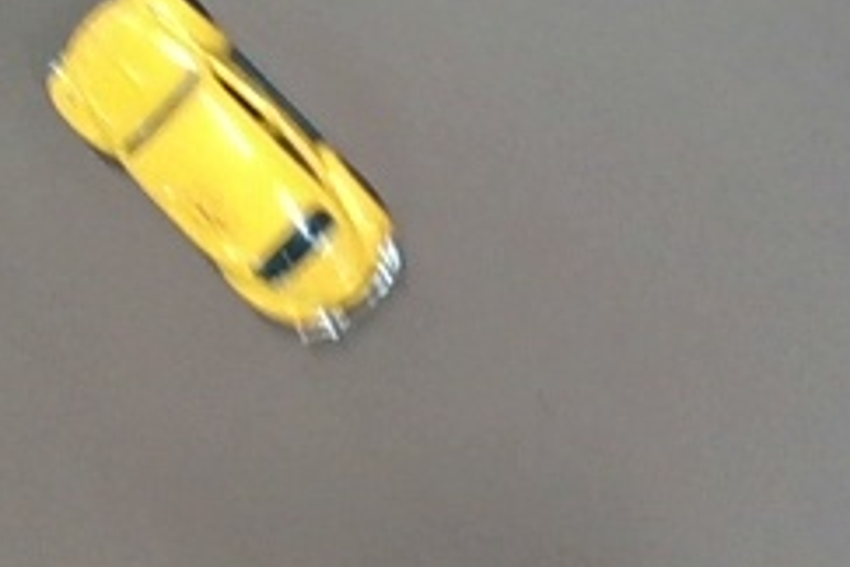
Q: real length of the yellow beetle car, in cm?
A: 10.9
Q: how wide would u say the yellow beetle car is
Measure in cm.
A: 4.3
